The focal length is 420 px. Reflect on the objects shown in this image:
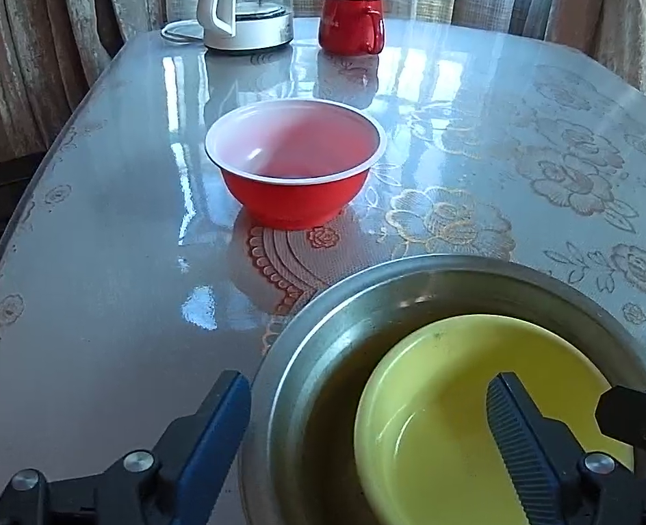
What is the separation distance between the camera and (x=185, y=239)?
26.7cm

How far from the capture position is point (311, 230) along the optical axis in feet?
0.905

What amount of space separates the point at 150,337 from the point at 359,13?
47.1 centimetres

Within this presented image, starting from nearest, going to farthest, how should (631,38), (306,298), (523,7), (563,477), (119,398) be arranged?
(563,477) < (119,398) < (306,298) < (631,38) < (523,7)

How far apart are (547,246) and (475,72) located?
0.366 meters

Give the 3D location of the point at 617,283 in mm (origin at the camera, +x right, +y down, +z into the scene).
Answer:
(212, 15, 250)

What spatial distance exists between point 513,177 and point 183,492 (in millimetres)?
348

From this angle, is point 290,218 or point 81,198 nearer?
point 290,218

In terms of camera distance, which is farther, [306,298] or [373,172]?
[373,172]

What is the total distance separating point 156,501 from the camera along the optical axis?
0.069m

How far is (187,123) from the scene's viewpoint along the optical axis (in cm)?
38.1

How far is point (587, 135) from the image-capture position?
42.2cm

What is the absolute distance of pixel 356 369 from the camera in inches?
6.64

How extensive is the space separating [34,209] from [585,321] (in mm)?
388

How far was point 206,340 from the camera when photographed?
0.701 feet

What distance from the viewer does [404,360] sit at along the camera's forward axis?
6.35 inches

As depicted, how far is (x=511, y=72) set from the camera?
0.553 metres

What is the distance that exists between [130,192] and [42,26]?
0.871 metres

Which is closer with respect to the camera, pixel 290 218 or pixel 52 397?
pixel 52 397

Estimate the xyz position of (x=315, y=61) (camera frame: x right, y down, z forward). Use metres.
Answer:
(-0.014, -0.264, 0.510)

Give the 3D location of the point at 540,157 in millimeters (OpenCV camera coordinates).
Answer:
(212, -105, 366)

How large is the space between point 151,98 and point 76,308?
29.5cm

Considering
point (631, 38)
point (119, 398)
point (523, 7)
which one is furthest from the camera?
point (523, 7)
